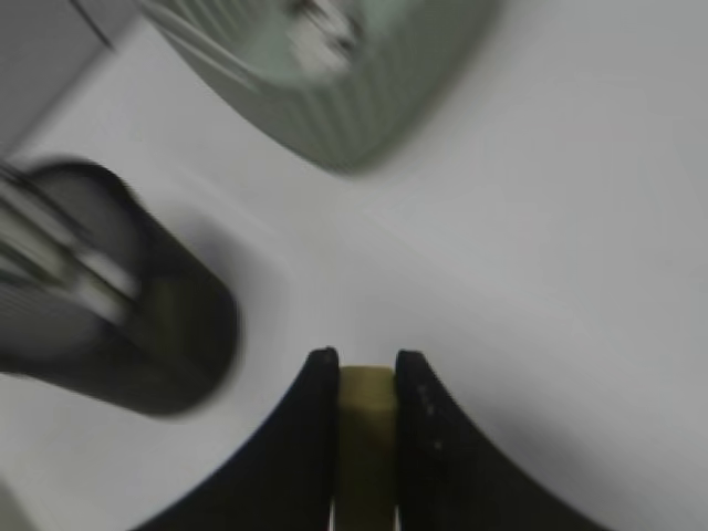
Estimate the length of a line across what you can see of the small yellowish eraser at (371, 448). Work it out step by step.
Physical size ≈ 1.0 cm
Opposite edges: (339, 448), (395, 448)
Apparent size = 395 - 339 = 56 px
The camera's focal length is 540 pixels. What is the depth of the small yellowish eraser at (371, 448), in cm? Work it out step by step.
Distance from the camera = focal length * physical size / apparent size = 540 * 1.0 / 56 = 9.6 cm
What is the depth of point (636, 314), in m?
0.254
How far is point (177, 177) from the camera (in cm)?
31.9
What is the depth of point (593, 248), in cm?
26.7
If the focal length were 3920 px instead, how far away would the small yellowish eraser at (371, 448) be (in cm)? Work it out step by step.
Distance from the camera = focal length * physical size / apparent size = 3920 * 1.0 / 56 = 70.0 cm
